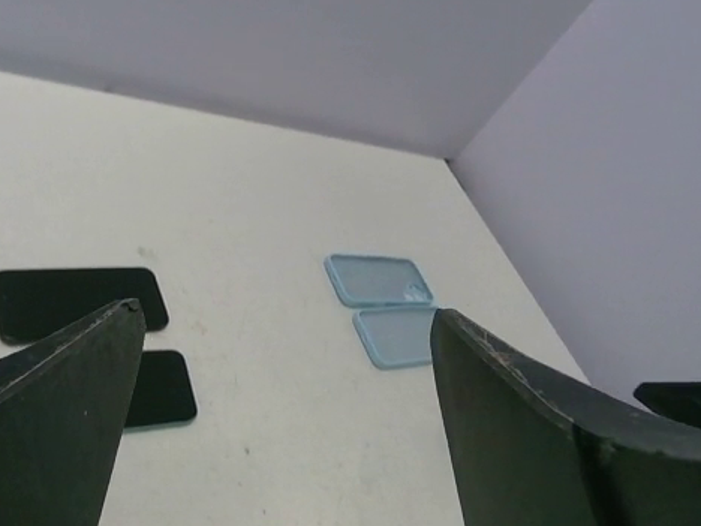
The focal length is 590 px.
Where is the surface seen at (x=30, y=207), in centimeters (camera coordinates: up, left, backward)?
(5.3, 30.5, -53.7)

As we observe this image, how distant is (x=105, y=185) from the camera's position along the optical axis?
0.605m

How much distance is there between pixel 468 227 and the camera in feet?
3.187

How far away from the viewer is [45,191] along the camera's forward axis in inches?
21.98

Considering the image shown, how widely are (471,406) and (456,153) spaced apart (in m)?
1.057

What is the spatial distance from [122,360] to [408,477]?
0.501m

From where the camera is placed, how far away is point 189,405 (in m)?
0.497

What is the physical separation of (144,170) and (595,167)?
0.675 metres

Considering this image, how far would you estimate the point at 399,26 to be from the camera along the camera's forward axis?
0.825m

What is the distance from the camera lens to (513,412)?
9.4cm

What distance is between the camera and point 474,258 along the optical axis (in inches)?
36.11

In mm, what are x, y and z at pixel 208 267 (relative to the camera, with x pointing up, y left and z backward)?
(-5, 150, -613)

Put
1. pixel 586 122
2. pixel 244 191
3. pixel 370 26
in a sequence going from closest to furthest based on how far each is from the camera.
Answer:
pixel 244 191 → pixel 370 26 → pixel 586 122

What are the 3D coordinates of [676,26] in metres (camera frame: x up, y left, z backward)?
(0.333, -0.457, -0.852)

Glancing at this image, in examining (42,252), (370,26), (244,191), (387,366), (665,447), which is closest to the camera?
(665,447)

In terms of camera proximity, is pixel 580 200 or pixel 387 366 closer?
pixel 387 366

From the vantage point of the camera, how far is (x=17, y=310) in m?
0.461

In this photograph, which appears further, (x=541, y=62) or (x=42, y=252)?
(x=541, y=62)

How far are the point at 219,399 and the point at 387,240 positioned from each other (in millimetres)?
378

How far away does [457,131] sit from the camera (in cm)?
107.9

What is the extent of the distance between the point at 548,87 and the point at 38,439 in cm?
103.6

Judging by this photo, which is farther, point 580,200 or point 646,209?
point 580,200

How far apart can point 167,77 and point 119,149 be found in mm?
150
